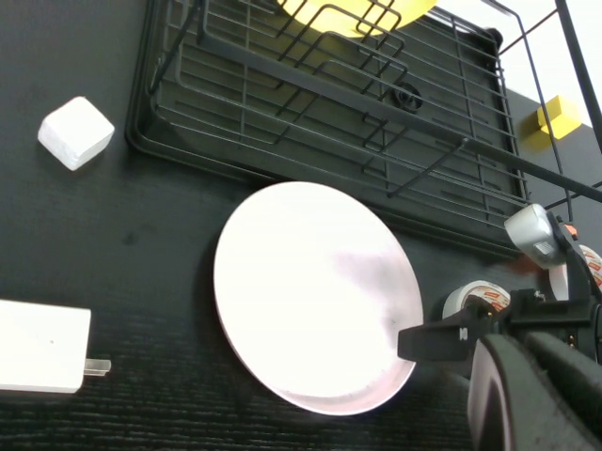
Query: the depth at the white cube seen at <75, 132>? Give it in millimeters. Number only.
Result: 408
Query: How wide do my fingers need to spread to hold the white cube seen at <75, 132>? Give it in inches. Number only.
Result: 2
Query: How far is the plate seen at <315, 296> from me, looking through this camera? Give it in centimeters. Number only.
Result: 47
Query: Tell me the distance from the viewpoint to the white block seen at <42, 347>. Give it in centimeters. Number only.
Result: 34
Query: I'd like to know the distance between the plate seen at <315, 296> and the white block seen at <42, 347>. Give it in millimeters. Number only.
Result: 215
